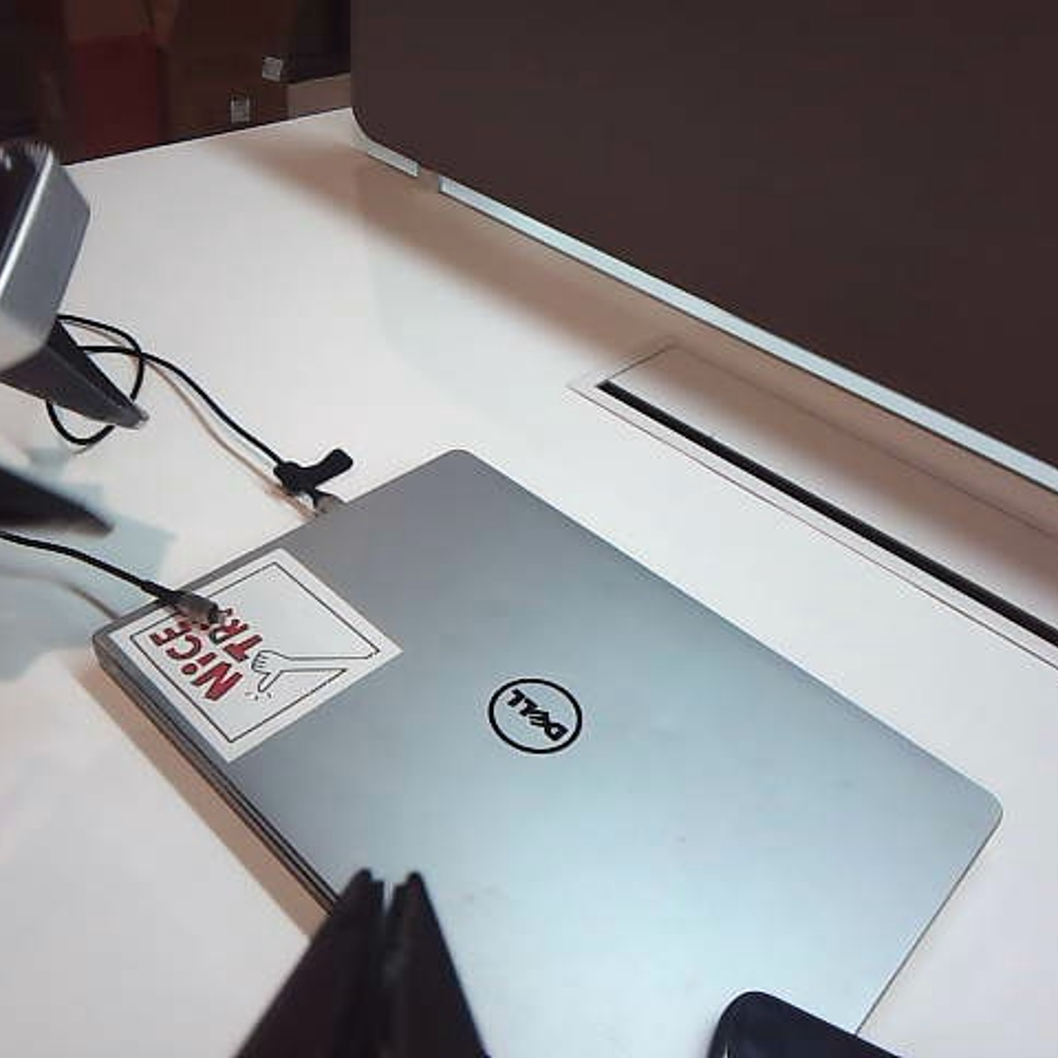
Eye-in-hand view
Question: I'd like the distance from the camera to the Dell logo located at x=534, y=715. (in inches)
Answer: Approx. 16.7 in.

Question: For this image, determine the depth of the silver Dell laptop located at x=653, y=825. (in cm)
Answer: Approx. 38.9 cm.

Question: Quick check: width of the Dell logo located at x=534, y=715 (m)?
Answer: Approx. 0.040 m.

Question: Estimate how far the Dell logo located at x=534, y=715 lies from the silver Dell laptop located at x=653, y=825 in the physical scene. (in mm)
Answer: Approx. 67 mm.

